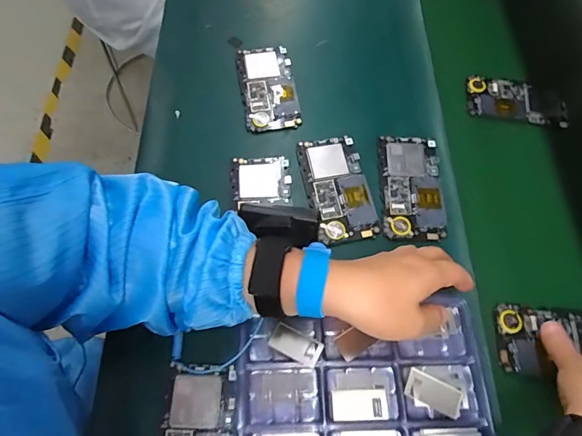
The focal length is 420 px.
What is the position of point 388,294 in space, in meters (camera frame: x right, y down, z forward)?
(0.069, 0.054, 0.298)

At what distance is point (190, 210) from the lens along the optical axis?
1.051 ft

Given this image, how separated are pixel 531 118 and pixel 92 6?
2.681 ft

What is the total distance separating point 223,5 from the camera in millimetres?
564

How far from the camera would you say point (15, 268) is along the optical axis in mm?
251

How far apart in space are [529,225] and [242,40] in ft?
1.597

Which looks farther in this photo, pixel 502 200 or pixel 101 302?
pixel 502 200

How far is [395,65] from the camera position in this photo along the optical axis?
21.12 inches

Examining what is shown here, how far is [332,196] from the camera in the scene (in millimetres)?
454

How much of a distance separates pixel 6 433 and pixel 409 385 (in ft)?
0.919

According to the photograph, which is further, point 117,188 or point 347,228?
point 347,228

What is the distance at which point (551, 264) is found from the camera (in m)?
0.603

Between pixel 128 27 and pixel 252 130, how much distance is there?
539mm

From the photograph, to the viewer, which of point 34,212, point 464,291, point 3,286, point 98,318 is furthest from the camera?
point 464,291

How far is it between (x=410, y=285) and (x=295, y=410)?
14.4 centimetres

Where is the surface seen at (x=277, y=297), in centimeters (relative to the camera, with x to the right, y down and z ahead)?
(-1.0, 5.7, 30.2)

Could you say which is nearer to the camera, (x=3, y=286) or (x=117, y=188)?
(x=3, y=286)

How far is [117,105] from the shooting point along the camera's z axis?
4.595 ft

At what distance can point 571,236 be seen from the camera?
1.946 ft

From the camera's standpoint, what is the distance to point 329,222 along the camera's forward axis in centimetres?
44.1

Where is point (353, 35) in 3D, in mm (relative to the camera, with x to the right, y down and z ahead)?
(85, -248, 558)

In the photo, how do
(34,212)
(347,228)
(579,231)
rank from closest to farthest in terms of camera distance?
(34,212) → (347,228) → (579,231)

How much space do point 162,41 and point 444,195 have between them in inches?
16.40
